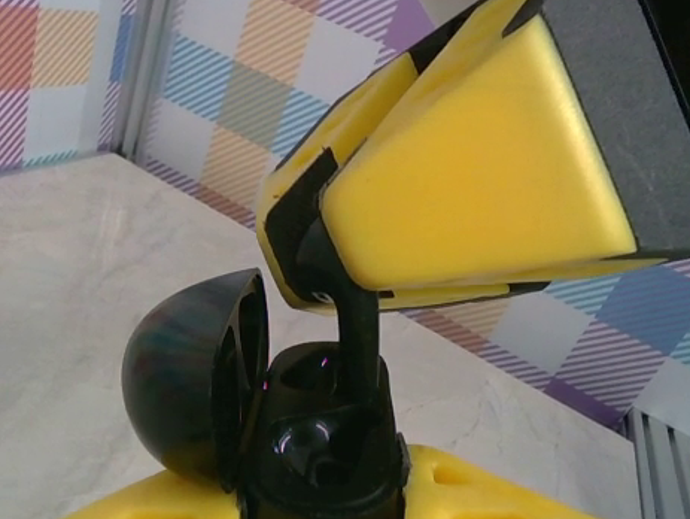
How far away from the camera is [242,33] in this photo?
728 mm

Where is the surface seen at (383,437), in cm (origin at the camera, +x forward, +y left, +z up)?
(7.9, -0.5, -2.4)

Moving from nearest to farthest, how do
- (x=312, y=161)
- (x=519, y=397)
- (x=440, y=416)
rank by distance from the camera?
(x=312, y=161), (x=440, y=416), (x=519, y=397)

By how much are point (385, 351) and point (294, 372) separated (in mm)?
510

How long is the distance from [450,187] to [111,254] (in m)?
0.539

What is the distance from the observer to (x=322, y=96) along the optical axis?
2.346 feet

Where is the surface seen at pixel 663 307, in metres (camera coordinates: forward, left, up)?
(0.645, -0.345, -0.053)

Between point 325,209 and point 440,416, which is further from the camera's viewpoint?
point 440,416

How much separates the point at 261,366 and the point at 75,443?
1.084 ft

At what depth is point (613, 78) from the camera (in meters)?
0.084

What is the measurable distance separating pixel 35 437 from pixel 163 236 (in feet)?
0.986

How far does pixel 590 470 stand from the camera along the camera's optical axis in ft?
1.813

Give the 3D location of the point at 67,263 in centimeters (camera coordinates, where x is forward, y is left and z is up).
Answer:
(52.2, 25.3, -0.3)

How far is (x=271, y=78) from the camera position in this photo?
2.401 feet

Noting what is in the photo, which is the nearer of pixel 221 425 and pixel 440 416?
pixel 221 425

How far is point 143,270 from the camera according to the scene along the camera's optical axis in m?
0.558

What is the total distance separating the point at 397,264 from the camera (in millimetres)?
79

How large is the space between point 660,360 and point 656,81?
0.659m

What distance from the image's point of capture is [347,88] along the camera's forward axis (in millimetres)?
700

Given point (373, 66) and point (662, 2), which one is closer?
point (662, 2)

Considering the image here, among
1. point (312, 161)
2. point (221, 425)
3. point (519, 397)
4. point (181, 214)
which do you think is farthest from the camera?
point (181, 214)

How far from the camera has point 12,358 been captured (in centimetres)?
40.6

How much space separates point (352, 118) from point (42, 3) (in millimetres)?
633
